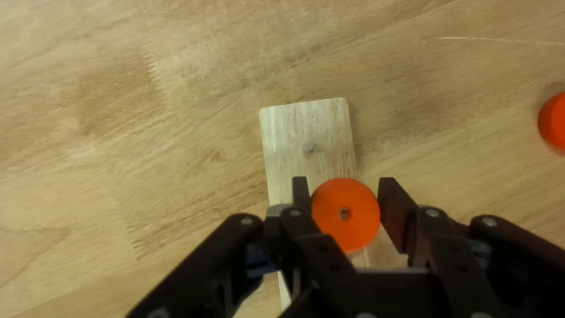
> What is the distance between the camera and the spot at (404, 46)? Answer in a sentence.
In camera coordinates, the spot at (404, 46) has a depth of 20.7 cm.
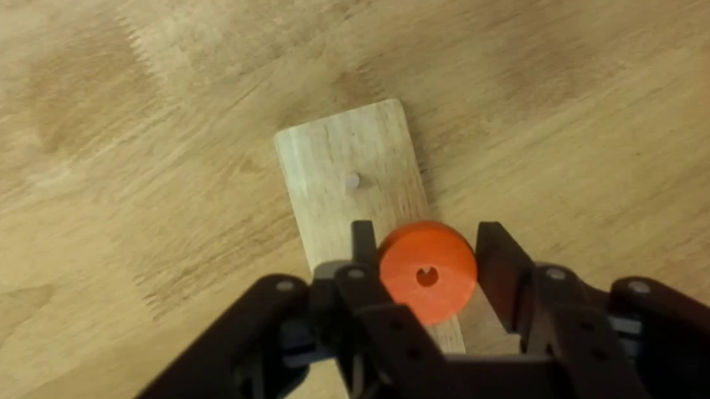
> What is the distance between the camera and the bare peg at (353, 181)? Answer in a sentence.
In camera coordinates, the bare peg at (353, 181) has a depth of 18.7 cm.
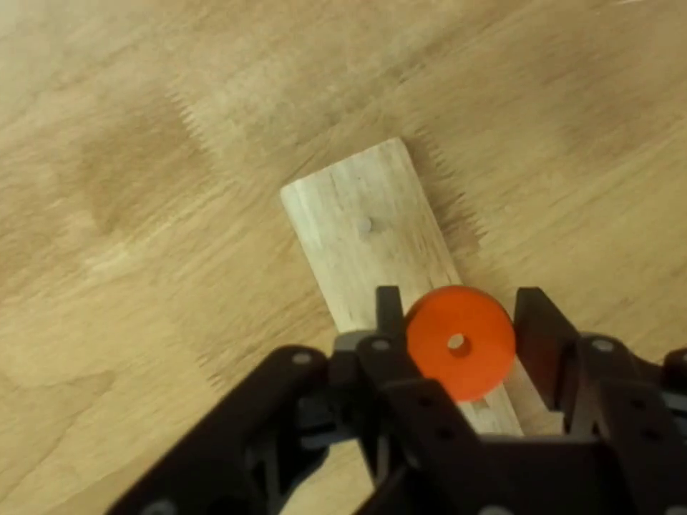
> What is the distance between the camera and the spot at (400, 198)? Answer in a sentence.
In camera coordinates, the spot at (400, 198) has a depth of 21.1 cm.
